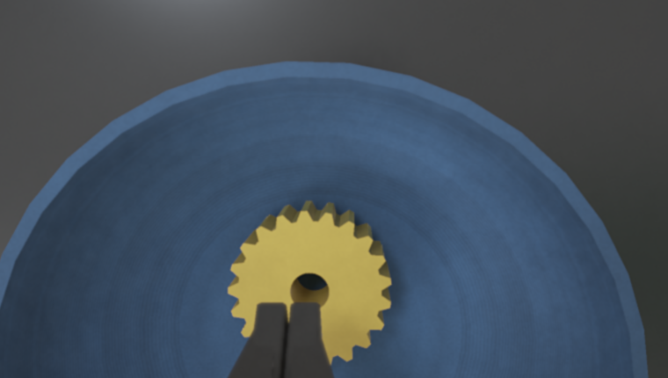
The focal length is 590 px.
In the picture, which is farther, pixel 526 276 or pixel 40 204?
pixel 526 276

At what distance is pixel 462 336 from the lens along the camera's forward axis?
0.531ft

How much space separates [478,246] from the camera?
0.499ft

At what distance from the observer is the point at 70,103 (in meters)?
0.162

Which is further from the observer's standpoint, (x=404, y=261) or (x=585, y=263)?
(x=404, y=261)

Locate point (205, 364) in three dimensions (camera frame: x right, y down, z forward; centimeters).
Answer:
(-3.6, 4.9, 16.6)

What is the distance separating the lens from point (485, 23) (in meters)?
0.155

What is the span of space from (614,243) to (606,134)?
30mm

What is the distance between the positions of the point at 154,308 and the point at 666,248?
0.463 ft

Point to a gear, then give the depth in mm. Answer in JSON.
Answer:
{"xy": [324, 258], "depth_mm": 144}

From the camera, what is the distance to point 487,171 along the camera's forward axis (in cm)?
13.6

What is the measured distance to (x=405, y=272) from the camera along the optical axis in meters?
0.161

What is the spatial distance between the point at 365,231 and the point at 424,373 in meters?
0.047

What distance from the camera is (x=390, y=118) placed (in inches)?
5.30

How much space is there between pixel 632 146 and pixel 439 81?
55 millimetres

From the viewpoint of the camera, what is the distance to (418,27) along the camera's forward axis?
15.6 centimetres

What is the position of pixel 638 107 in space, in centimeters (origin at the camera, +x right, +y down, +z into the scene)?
(8.2, -2.2, 15.7)

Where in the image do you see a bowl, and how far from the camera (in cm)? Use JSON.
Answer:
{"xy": [294, 137], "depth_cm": 14.5}
